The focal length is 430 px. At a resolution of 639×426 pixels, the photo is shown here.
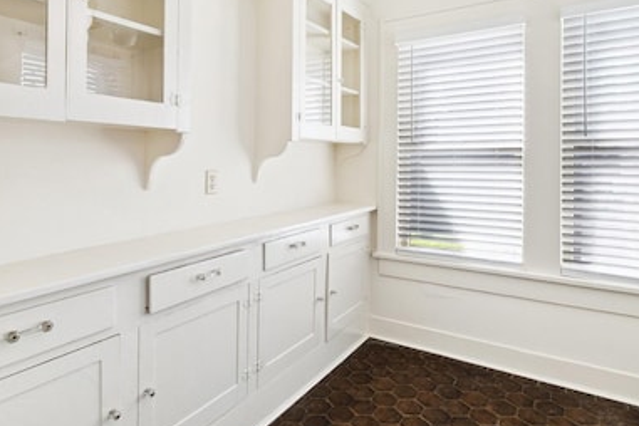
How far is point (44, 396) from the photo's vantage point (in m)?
1.39

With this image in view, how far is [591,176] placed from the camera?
8.05ft

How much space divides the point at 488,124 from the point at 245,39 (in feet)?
5.34

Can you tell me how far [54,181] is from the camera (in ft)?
5.39

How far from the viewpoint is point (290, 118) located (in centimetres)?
241

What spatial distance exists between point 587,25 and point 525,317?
180 centimetres

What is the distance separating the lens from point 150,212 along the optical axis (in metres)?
2.02

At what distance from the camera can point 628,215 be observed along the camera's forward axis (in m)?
2.38

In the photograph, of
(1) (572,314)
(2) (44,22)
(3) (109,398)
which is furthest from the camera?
(1) (572,314)

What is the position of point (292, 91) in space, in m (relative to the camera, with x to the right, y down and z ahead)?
(-0.15, -0.70, 2.40)

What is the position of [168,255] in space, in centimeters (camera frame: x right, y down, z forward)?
(-55, 15, 164)

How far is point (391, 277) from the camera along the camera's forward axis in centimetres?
323

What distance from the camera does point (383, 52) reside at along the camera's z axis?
3.04 metres

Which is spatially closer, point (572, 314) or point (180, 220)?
point (180, 220)

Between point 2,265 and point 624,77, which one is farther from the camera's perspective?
point 624,77

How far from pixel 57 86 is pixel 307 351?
1865 mm

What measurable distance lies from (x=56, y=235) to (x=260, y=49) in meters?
1.48

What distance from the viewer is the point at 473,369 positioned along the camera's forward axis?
2860 millimetres

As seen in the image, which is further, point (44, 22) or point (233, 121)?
point (233, 121)

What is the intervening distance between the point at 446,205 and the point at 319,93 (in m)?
1.17

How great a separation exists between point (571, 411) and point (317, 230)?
1.66 m

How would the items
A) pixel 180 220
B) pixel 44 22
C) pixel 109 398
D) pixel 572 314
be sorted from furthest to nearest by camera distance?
1. pixel 572 314
2. pixel 180 220
3. pixel 109 398
4. pixel 44 22

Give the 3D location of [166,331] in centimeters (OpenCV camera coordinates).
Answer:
(-58, 44, 172)
